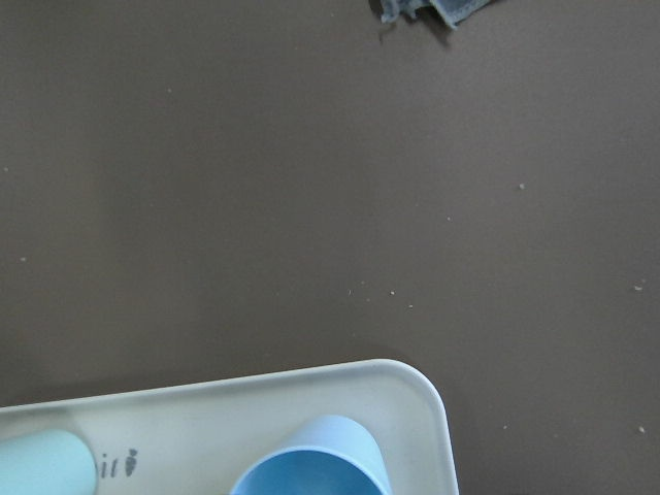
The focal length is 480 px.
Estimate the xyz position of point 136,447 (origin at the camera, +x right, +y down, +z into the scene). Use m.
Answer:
(-0.121, 0.125, 0.296)

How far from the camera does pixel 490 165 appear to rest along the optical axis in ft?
0.909

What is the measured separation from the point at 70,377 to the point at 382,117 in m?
0.257

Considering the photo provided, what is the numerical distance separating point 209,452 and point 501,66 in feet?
0.947

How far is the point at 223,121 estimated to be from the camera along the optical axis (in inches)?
11.84

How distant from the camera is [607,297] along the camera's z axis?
0.265 meters

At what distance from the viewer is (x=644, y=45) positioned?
0.269 meters

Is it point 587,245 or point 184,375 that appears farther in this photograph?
point 184,375

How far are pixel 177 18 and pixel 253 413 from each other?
0.835 feet

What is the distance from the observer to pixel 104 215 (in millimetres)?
308

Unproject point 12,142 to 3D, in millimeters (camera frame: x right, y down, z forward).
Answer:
(-214, -69, 320)

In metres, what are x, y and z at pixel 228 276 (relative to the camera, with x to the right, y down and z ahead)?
(-0.064, 0.019, 0.295)

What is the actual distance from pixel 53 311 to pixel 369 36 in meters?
0.267

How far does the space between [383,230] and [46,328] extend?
0.226 meters

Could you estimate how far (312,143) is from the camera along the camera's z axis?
0.958 ft

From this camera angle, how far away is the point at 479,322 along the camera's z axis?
0.274 metres

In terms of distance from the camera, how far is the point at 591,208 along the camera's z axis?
10.57 inches

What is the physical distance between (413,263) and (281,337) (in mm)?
91

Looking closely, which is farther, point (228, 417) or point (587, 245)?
point (228, 417)

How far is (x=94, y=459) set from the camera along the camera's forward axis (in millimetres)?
300
